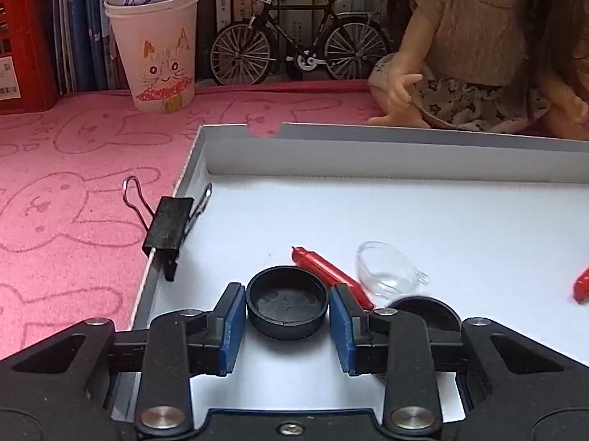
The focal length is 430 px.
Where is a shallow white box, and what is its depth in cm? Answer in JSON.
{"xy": [408, 154], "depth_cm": 25.3}
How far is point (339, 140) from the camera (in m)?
0.250
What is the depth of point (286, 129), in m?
0.251
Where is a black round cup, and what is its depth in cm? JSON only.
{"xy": [288, 303], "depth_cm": 16.7}
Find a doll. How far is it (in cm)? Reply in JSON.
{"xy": [477, 25], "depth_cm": 29.8}
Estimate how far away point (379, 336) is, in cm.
10.8
